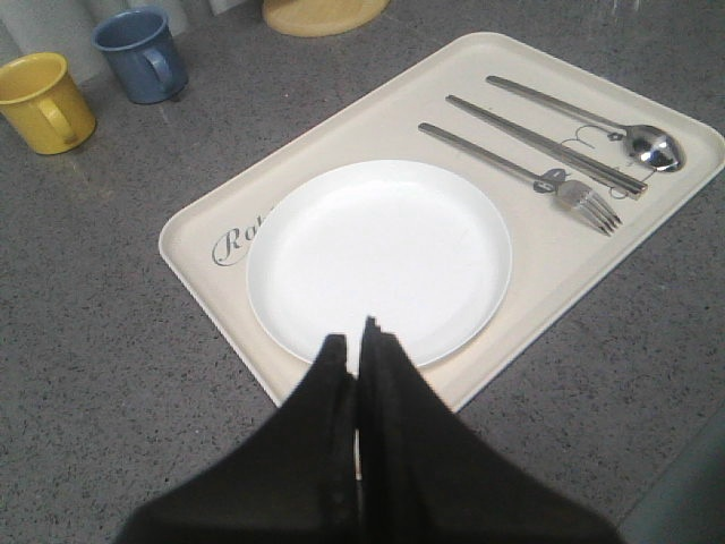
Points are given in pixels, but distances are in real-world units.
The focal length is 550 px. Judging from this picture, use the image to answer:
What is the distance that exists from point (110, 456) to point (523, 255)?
0.972 feet

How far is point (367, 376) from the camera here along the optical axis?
10.7 centimetres

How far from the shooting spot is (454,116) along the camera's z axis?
493mm

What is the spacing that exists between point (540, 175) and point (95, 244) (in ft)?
1.187

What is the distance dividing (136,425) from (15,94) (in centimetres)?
35.3

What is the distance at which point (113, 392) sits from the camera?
0.368 m

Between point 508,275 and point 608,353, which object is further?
point 508,275

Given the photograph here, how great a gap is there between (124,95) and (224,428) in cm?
40.3

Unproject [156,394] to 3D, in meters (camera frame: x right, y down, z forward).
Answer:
(-0.134, 0.096, 0.362)

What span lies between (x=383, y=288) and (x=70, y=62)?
17.79 inches

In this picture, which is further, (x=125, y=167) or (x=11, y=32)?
(x=11, y=32)

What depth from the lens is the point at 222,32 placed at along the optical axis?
646 mm

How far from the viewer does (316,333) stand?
36.9 cm

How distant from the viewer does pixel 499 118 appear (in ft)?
1.577

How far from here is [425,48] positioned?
1.860ft

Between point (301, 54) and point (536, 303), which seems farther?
point (301, 54)

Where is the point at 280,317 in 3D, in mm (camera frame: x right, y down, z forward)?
(-57, 48, 379)

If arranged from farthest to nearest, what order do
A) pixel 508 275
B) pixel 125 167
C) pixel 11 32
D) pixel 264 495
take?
pixel 11 32
pixel 125 167
pixel 508 275
pixel 264 495

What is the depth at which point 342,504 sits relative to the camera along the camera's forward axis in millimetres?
65

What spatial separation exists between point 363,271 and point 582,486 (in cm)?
18.8

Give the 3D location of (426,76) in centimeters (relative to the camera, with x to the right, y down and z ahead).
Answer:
(6.0, -16.3, 53.4)

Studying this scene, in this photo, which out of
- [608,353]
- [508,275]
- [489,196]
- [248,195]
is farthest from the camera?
[248,195]

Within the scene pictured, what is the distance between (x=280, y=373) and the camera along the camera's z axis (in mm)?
357
